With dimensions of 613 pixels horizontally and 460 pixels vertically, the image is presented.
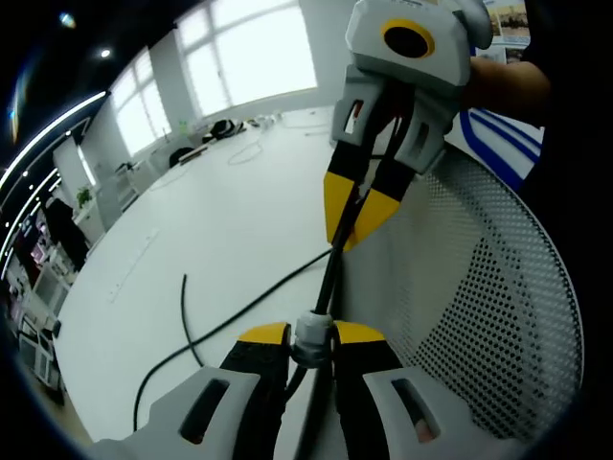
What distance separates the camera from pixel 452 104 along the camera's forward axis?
8.8cm

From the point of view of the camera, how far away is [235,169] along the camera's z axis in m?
0.746

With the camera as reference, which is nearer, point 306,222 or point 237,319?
point 237,319

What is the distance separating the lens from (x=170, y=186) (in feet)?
2.687

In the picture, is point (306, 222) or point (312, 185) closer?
point (306, 222)

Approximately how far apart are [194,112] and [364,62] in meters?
2.915

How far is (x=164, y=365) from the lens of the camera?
0.222 metres

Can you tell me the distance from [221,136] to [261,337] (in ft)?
5.134

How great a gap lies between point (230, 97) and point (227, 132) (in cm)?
119.3

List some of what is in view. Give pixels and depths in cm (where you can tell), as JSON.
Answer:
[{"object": "gland", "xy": [308, 343], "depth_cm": 9.7}, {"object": "cable", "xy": [330, 276]}]

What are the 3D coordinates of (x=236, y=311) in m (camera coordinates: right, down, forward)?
(-0.119, 0.131, 0.296)

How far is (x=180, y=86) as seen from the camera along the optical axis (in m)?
1.793

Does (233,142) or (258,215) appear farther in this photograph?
(233,142)

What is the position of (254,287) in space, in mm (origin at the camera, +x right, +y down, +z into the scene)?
(-93, 96, 326)

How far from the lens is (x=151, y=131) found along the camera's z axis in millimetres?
2291

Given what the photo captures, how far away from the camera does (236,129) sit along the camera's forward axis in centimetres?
128.4

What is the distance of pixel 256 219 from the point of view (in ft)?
1.528

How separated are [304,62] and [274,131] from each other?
1318 mm
